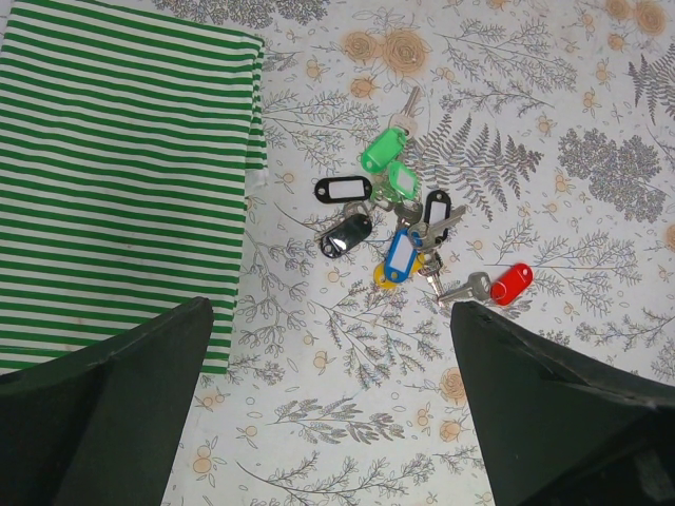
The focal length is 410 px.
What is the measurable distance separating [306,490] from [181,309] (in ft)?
0.824

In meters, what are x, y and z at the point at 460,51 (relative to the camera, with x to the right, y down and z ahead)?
(0.113, -0.196, 0.383)

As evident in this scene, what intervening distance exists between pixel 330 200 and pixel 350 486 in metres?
0.230

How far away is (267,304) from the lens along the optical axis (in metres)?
0.324

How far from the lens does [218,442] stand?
306mm

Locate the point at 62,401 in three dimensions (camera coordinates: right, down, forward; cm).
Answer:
(-4.8, 2.5, 7.0)

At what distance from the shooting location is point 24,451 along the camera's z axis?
6.2cm

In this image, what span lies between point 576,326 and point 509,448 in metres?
0.326

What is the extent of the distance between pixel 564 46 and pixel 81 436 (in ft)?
1.631

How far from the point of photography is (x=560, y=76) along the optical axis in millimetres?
403

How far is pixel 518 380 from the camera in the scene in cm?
9.8

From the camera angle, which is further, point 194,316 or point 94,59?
point 94,59

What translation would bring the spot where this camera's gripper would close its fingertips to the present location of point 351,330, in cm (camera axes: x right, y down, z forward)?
(1.3, 4.0, 18.6)

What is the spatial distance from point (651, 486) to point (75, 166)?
35.3cm

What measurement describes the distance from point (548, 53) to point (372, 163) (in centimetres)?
22.5

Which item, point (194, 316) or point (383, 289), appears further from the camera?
point (383, 289)

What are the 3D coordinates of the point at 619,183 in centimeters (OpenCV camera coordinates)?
(27.9, -7.5, 40.4)

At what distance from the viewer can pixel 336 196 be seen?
34.2cm

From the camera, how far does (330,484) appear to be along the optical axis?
319 mm

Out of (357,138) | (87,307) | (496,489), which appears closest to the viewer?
(496,489)

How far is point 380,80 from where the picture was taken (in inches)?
14.31

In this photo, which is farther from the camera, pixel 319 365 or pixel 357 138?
pixel 357 138

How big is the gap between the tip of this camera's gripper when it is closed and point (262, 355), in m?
0.188

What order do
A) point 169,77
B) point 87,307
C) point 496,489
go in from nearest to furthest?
point 496,489, point 87,307, point 169,77

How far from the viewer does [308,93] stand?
0.349m

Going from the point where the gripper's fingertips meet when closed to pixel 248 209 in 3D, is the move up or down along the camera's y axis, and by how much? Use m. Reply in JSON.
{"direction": "up", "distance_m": 0.058}

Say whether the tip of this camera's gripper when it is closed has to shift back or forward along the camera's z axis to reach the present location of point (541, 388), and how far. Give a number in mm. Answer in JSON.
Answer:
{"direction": "back", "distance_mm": 62}
